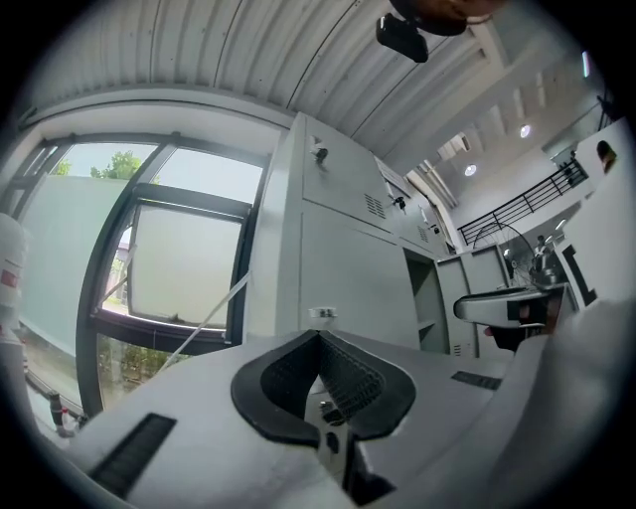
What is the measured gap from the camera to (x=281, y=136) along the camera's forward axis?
1.037m

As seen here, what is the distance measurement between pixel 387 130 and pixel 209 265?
2095 millimetres

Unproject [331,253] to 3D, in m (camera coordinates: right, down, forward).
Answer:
(0.020, -0.003, 0.235)

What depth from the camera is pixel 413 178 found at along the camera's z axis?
4000 millimetres

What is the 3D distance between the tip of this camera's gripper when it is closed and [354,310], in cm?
12.0

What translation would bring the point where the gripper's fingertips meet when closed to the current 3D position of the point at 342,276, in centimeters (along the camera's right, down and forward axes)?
(2.9, -1.9, 11.8)

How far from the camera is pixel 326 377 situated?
8.8 centimetres

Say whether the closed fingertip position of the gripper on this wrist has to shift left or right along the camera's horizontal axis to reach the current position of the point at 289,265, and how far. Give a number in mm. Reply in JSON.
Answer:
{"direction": "left", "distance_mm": 45}

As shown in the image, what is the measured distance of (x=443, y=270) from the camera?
1.526ft

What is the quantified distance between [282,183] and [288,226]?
0.132 meters

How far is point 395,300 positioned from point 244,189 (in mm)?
1307

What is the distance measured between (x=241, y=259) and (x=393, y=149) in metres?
1.967

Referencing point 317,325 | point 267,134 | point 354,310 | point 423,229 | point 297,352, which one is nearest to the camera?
point 297,352

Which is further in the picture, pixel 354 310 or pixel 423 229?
pixel 423 229

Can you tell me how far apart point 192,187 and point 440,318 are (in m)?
1.680

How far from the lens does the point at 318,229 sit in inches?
9.43

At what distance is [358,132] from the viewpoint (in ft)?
4.365

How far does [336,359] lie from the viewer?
0.081 meters

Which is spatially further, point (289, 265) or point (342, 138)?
point (342, 138)

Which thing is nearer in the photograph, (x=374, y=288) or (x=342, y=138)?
(x=374, y=288)

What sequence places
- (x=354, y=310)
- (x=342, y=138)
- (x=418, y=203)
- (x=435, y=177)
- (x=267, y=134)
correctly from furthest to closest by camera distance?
(x=435, y=177) > (x=267, y=134) > (x=418, y=203) > (x=342, y=138) > (x=354, y=310)

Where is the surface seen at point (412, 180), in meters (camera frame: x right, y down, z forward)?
(3.020, -2.381, 4.053)

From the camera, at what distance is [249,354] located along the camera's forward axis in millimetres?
67

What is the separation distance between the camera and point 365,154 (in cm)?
51.7

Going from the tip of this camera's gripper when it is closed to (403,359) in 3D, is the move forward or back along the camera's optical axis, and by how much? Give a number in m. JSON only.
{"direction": "back", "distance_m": 0.050}

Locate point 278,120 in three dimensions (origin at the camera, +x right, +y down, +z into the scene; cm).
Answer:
(-35.0, -118.2, 103.8)

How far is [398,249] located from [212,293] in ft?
3.392
